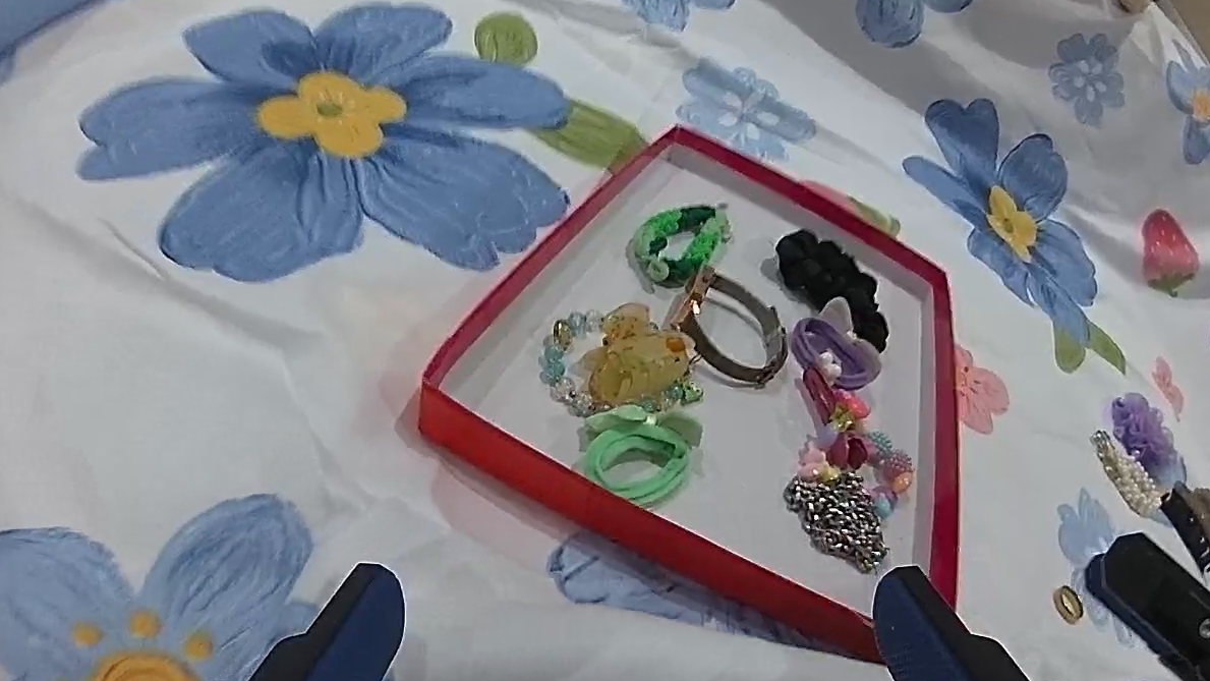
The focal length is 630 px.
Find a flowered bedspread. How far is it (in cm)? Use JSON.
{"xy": [160, 363], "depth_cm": 17.3}
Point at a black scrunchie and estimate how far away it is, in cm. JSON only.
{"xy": [828, 272], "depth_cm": 35.8}
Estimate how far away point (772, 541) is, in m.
0.240
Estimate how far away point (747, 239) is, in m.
0.375
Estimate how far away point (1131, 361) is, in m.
0.539
